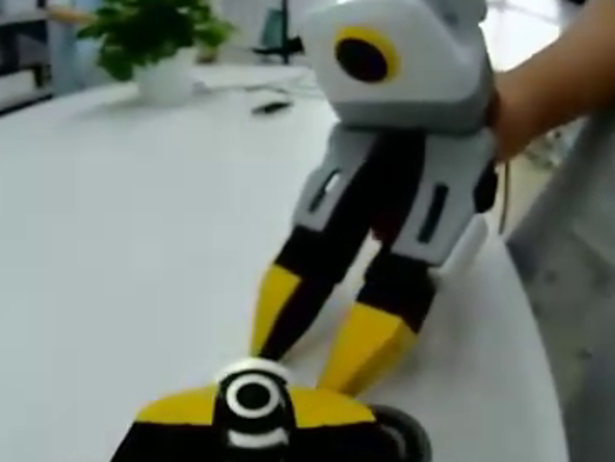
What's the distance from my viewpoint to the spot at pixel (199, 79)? 107.9 centimeters
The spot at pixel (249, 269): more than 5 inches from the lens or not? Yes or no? yes
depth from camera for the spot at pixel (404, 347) 12.5 centimeters
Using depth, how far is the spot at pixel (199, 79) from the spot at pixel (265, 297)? 112.3 centimeters
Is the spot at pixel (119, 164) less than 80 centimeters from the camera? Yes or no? yes
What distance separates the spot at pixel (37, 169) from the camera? 35.3 centimeters
